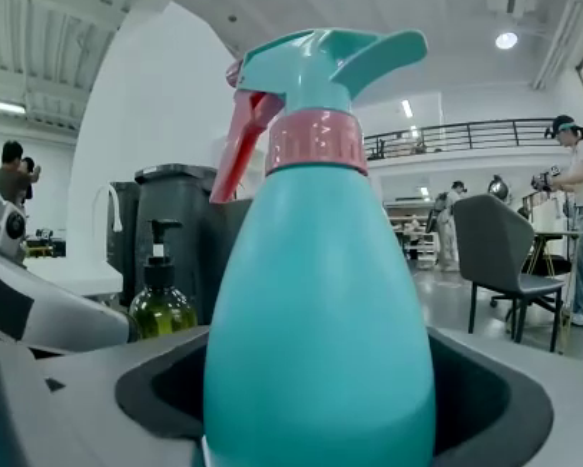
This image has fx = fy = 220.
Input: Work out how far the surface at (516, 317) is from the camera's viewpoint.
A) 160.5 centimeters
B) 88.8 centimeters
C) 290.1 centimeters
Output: B
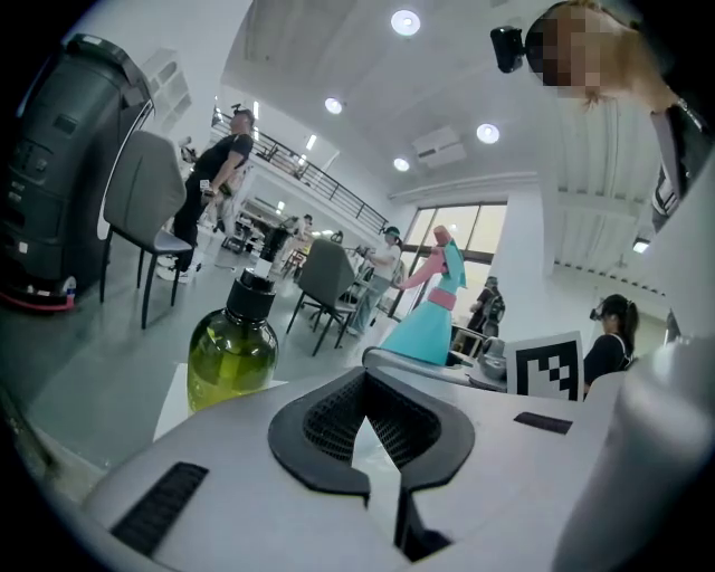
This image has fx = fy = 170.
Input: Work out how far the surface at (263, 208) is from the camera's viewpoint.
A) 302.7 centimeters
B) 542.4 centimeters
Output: B
